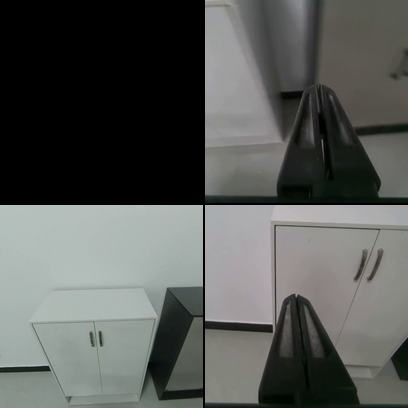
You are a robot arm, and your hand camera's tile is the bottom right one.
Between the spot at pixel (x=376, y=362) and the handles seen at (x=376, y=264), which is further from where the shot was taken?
The spot at pixel (x=376, y=362).
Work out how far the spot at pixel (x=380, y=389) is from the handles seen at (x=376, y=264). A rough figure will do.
~26 inches.
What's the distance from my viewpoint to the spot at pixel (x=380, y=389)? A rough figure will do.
~35 inches.
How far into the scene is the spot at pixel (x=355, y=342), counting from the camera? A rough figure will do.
~27 inches.
